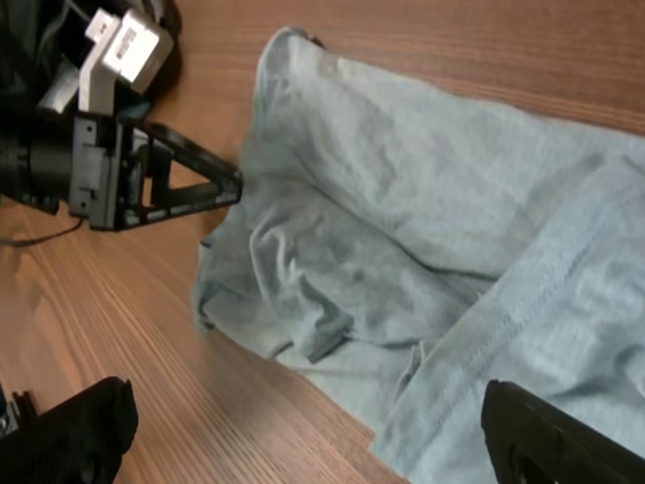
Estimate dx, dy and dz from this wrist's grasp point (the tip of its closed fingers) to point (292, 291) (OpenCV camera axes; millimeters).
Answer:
(-14, -7, 152)

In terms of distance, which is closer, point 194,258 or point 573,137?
point 573,137

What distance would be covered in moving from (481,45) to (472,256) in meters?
0.122

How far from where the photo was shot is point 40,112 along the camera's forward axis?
259 mm

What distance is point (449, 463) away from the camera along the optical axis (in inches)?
8.81

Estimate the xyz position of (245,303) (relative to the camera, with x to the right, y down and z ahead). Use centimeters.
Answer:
(-5.5, 4.3, 30.5)

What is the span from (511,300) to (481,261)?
0.028 meters

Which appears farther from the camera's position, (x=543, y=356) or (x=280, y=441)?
(x=280, y=441)

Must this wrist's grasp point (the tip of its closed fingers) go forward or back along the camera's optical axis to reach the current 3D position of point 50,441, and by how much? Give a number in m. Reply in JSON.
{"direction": "back", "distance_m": 0.030}

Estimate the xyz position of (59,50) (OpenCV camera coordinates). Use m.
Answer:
(-0.261, -0.190, 0.420)

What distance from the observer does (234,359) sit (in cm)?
33.4

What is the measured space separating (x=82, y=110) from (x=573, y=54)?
264 mm

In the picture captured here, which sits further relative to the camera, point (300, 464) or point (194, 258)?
point (194, 258)

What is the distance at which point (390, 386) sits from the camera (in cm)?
24.4

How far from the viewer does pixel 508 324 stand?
21.1 centimetres

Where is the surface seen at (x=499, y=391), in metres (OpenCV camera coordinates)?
(0.036, 0.031, 0.091)

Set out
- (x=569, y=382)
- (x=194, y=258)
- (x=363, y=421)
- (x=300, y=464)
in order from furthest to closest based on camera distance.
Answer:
(x=194, y=258), (x=300, y=464), (x=363, y=421), (x=569, y=382)

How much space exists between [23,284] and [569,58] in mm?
734

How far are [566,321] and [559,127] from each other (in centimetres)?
9.6

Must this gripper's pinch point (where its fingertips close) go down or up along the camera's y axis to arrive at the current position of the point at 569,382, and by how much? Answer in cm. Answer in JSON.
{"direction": "down", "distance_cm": 2.9}

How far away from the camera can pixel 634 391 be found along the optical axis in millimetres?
184

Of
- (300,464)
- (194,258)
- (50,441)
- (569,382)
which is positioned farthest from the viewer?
(194,258)

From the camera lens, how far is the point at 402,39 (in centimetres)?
28.6

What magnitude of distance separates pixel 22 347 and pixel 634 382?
0.708 metres

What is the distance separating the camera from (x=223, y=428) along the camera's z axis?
1.082 feet

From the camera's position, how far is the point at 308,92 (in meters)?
0.325

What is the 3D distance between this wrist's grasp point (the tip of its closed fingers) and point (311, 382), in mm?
201
